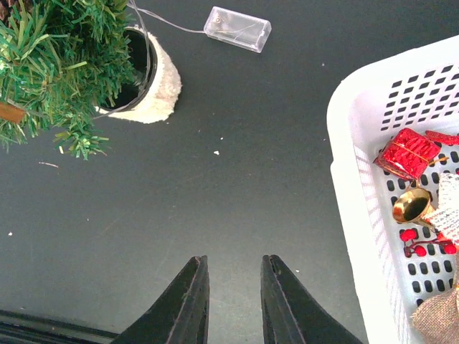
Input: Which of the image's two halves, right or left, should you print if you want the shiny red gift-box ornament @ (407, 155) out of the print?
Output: left
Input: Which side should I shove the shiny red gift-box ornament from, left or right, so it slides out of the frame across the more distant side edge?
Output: right
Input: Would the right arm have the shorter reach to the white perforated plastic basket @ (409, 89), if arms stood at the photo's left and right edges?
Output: yes
